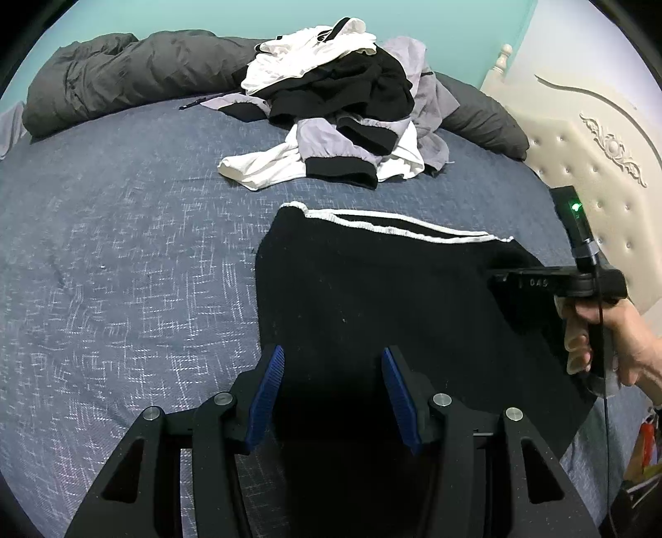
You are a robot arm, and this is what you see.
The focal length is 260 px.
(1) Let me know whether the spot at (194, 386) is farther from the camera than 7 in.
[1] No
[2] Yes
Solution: 1
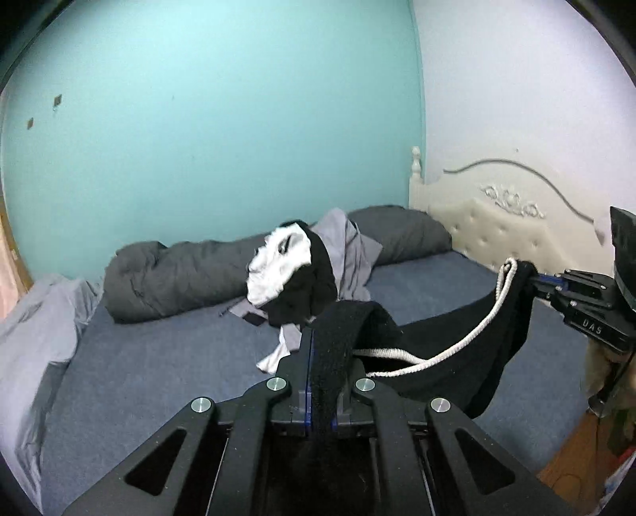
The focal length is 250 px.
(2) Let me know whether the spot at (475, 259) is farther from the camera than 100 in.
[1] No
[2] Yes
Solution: 1
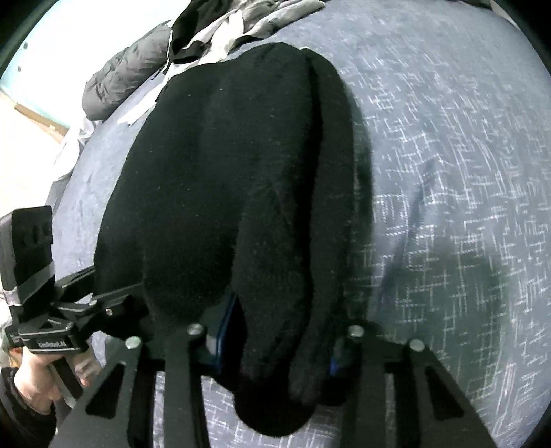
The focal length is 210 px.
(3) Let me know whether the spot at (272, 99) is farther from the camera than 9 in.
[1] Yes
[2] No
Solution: 2
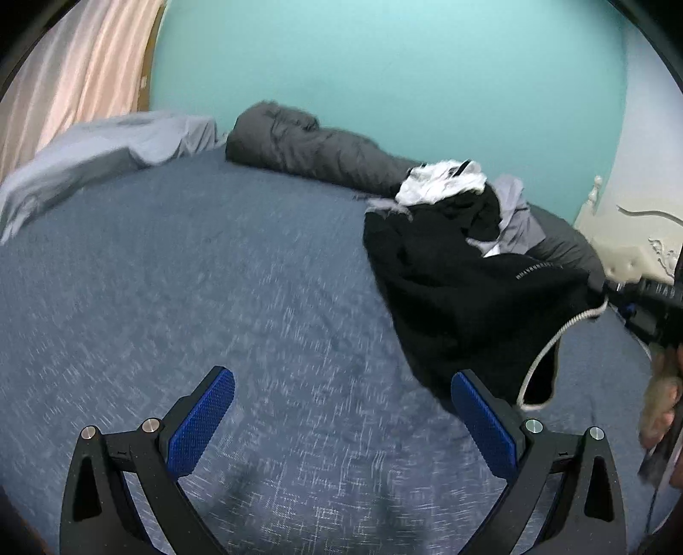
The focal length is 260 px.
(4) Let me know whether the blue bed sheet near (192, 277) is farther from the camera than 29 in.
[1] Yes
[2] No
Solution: 2
